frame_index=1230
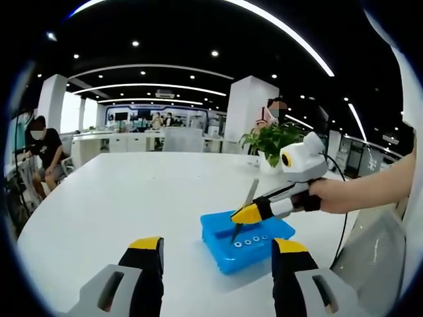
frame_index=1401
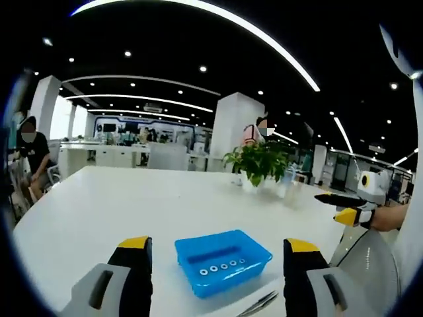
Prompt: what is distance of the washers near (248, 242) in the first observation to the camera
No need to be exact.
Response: 27 centimeters

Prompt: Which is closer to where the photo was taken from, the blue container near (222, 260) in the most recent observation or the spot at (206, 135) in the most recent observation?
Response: the blue container near (222, 260) in the most recent observation

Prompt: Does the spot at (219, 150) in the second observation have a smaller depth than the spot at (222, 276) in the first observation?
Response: no

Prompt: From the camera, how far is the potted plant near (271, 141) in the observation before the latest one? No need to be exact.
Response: 71 centimeters

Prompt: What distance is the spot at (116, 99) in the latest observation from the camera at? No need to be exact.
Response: 352 centimeters

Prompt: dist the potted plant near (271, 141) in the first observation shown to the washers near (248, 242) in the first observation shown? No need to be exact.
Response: 59 centimeters

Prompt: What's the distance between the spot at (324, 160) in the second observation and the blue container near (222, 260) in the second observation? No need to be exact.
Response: 570 centimeters

